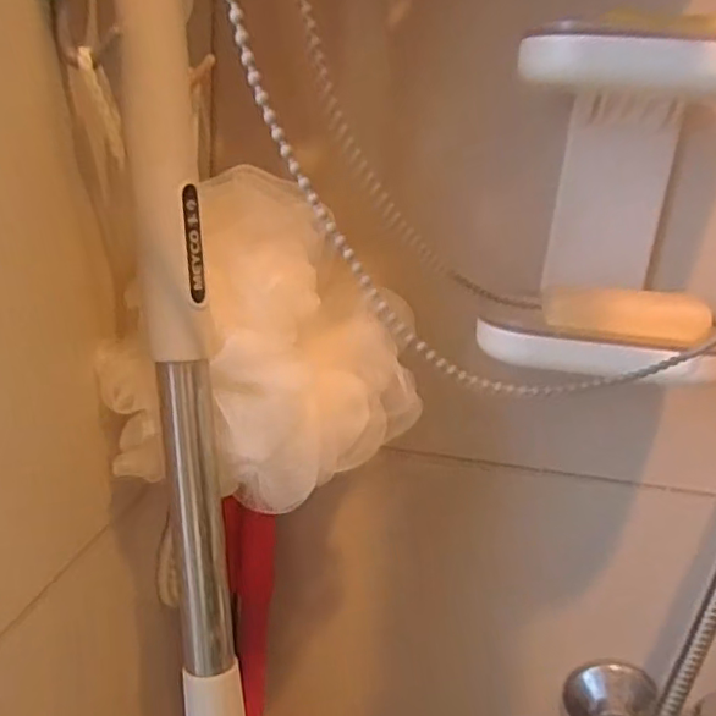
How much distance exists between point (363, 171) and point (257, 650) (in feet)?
1.143

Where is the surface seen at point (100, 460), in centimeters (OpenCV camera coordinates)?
(-13.1, 5.2, 36.0)

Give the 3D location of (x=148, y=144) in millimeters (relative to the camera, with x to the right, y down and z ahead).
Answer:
(-86, -86, 302)

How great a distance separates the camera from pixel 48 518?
317 millimetres

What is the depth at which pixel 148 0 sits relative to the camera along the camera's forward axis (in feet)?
0.970

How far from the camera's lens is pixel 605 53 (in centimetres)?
33.8

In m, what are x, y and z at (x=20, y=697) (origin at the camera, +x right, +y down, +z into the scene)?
(-0.152, 0.152, 0.305)

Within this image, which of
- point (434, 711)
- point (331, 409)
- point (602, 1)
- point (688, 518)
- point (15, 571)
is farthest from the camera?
point (434, 711)

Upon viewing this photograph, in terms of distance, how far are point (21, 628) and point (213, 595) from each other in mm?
87

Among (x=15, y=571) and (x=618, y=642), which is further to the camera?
(x=618, y=642)

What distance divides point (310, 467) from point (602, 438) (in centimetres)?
22.6

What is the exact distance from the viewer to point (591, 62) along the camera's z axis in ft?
1.121

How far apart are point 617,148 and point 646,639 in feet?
1.109

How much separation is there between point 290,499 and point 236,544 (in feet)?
0.531

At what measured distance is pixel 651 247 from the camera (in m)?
0.440

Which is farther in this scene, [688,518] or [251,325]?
[688,518]

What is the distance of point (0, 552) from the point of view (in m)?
0.283

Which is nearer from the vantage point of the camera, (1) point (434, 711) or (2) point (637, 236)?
(2) point (637, 236)

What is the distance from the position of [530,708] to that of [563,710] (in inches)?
1.07

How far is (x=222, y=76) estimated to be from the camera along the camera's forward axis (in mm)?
458

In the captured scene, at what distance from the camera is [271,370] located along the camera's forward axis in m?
0.337

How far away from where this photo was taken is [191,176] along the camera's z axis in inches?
12.27

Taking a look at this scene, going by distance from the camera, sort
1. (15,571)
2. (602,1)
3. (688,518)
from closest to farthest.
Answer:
1. (15,571)
2. (602,1)
3. (688,518)
